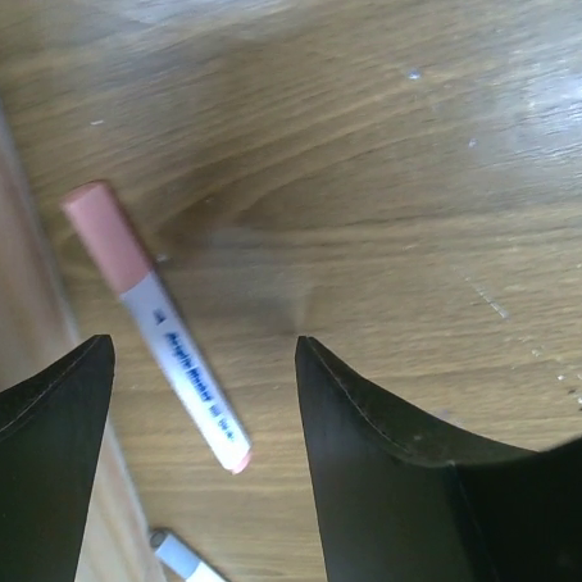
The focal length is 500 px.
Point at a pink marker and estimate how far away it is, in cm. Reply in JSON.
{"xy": [91, 209], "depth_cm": 13.6}
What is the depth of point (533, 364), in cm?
14.9
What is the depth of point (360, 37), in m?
0.105
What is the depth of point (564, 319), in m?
0.138
